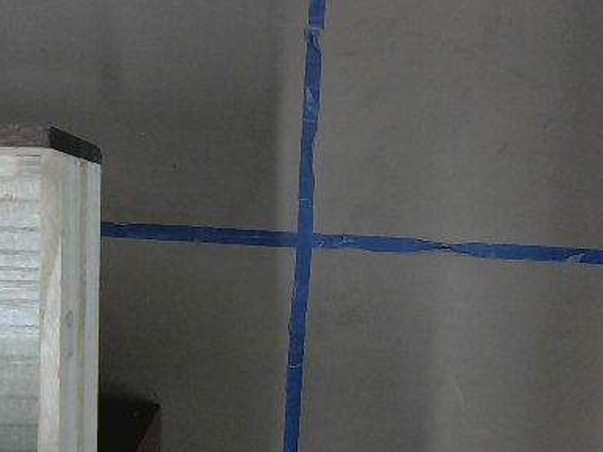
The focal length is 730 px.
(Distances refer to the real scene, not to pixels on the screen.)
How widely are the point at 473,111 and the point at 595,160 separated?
86 millimetres

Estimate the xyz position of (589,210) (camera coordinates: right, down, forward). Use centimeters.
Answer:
(18.8, -1.0, 47.6)

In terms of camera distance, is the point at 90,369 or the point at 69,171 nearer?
the point at 69,171

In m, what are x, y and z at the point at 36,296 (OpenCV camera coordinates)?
(-0.127, 0.034, 0.350)

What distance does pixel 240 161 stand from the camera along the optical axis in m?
0.47

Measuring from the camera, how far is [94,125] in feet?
1.53

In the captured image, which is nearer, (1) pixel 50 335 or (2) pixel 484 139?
(1) pixel 50 335

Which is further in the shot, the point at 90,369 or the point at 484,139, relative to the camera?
the point at 484,139

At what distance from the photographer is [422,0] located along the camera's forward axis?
463 mm

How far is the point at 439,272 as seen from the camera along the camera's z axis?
1.568 ft

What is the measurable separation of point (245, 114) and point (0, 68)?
155 mm

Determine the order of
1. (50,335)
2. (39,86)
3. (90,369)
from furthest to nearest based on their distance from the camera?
1. (39,86)
2. (90,369)
3. (50,335)

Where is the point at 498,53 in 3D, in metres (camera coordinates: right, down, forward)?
(0.125, -0.109, 0.466)

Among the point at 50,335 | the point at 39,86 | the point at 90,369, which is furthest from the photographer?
the point at 39,86

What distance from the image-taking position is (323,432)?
48.6cm

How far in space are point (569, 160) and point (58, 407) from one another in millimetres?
345

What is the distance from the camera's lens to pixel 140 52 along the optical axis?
0.46 m

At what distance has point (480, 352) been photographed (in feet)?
1.58

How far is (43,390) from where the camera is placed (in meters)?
0.30

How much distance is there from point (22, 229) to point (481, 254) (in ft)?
0.93

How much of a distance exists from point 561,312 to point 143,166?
29.0 centimetres

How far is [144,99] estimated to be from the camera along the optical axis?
1.523 ft

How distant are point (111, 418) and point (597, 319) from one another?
323 millimetres
